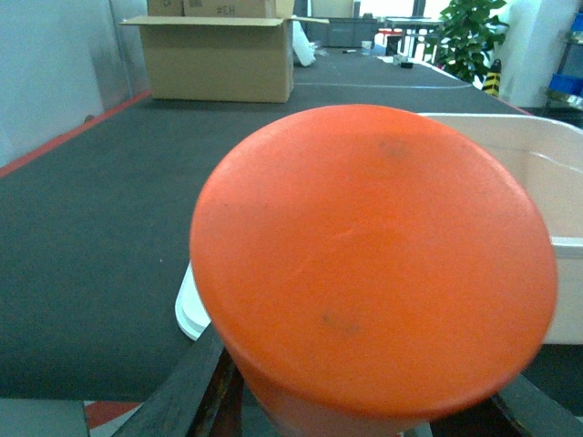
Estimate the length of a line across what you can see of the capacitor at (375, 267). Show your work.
Actual size ~ 5.8 cm
Opposite edges: (298, 113), (449, 414)
Size in pixels = sqrt((449 - 298)**2 + (414 - 113)**2) = 337 px
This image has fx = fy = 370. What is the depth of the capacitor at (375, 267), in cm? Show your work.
Depth = focal length * actual size / size in pixels = 370 * 5.8 / 337 = 6.4 cm
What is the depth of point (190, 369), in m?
0.071
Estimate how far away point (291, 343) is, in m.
0.057
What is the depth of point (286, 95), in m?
1.218
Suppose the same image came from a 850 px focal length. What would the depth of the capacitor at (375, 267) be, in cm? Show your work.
Depth = focal length * actual size / size in pixels = 850 * 5.8 / 337 = 14.6 cm
